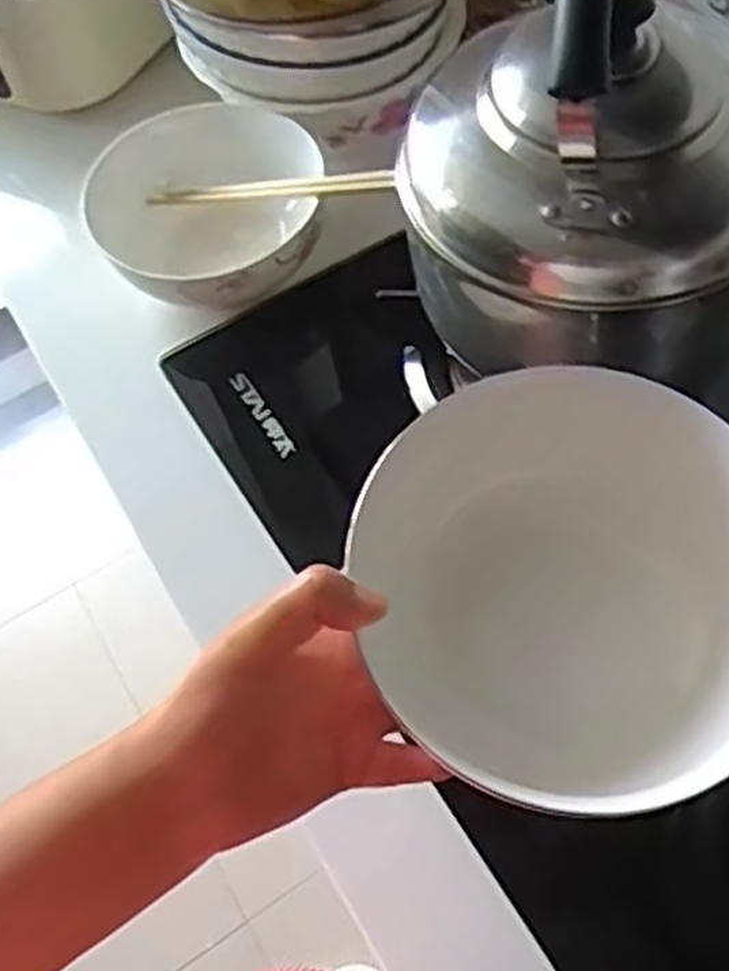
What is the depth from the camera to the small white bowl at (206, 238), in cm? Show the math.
Edge pixels: (80, 206), (321, 207)
Physical size across the view ≈ 18.8 cm
Size in the image = √((321 − 80)² + (207 − 206)²) = 241 px
Focal length ≈ 940 px
Distance from the camera = focal length × physical size / size in the image = 940 × 18.8 / 241 = 73.3 cm
